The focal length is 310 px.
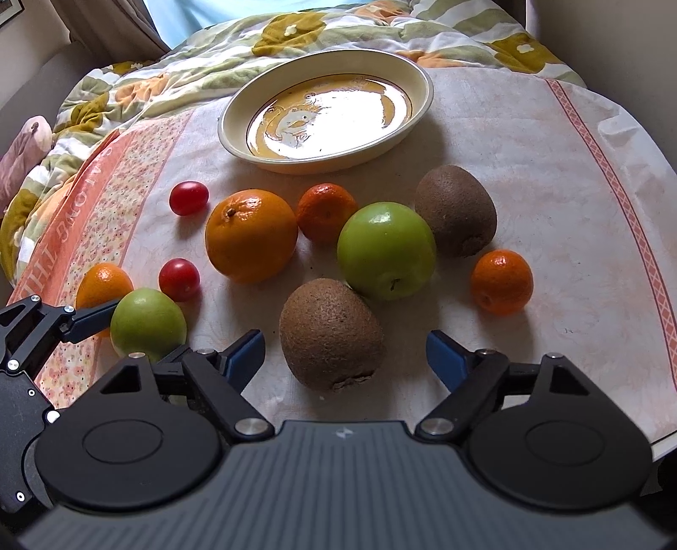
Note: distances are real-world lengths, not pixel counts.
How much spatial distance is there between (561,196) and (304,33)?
2.907ft

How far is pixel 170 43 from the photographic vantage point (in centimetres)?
117.4

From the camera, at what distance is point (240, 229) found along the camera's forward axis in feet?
0.585

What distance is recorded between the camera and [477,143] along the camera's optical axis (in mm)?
244

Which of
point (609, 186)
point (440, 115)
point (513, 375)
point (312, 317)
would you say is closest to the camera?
point (513, 375)

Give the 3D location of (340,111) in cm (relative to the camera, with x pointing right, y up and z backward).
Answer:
(-0.2, 14.4, -28.3)

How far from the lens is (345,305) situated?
0.498ft

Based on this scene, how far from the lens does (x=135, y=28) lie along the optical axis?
96.3 centimetres

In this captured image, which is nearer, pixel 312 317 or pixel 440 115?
pixel 312 317

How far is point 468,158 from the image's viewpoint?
236 mm

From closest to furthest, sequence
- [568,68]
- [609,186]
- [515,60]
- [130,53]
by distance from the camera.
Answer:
[609,186] → [568,68] → [515,60] → [130,53]

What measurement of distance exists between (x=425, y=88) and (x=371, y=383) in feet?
0.784

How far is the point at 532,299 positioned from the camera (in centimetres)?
17.1

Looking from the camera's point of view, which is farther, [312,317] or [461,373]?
[312,317]

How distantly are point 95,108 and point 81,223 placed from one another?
931 mm

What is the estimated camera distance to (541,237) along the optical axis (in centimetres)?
19.0

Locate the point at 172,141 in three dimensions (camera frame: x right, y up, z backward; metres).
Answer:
(-0.213, 0.149, -0.334)

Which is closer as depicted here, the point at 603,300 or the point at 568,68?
the point at 603,300

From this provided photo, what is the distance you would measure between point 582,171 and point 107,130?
4.082 ft

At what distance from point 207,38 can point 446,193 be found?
1.322 meters

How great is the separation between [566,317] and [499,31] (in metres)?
0.952

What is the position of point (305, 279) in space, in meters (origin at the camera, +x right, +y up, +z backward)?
(-0.024, -0.012, -0.206)

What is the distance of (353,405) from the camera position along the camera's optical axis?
161 mm
